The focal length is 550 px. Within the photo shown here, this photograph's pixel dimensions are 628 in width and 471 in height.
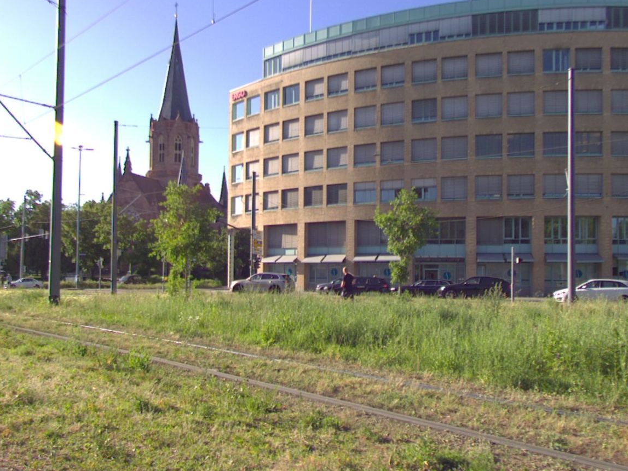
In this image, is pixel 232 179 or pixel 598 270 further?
pixel 232 179

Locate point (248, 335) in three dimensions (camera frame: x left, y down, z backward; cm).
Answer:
(141, 208, -1158)

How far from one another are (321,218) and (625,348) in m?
46.7

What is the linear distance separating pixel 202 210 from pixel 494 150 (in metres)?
35.5

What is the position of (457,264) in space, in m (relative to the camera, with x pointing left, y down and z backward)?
(-12.63, 2.54, -48.50)

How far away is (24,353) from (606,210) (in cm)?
4834

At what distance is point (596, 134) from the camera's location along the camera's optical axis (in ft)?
157

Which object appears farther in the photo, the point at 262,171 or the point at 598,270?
the point at 262,171

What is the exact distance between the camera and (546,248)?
157 ft

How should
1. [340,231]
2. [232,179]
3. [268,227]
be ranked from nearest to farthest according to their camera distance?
[340,231]
[268,227]
[232,179]

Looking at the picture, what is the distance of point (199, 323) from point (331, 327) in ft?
11.3

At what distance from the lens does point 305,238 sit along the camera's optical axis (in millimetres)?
54863

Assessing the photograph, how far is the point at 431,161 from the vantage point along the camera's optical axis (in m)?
50.0

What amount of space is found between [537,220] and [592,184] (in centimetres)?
538

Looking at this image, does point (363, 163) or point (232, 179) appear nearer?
point (363, 163)

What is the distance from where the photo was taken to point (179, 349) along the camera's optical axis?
10464mm

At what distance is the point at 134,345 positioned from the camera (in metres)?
10.7

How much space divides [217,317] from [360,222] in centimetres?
3858

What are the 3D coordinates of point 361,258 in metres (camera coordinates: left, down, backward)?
(-4.45, 2.15, -52.08)

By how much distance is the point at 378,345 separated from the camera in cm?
948

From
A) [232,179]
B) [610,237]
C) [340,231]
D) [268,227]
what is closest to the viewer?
[610,237]

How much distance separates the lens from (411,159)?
50.5m

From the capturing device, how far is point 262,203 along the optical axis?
58439mm
